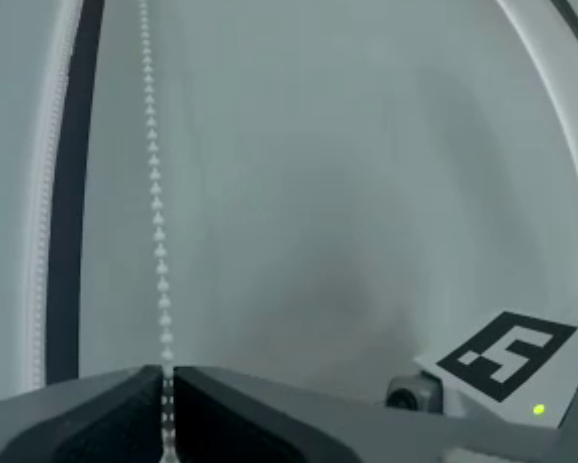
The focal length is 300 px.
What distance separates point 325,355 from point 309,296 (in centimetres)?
5.3

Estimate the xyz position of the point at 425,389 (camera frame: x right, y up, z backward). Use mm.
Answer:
(70, -74, -147)

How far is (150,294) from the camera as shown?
0.675 feet

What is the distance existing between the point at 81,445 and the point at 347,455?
60 millimetres

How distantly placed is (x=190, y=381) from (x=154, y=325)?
0.447 ft

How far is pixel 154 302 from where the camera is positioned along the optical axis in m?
0.21

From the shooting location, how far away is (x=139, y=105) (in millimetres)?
227

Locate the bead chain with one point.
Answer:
(154, 158)

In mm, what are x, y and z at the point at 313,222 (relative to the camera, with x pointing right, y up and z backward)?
(22, 8, -288)

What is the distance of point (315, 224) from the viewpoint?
0.946ft

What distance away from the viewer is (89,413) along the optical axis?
0.06 m

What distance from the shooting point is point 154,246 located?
0.699 ft

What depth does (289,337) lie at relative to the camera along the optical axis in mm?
256

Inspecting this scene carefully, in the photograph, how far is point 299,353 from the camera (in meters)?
0.26

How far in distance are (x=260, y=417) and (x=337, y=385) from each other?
219 millimetres
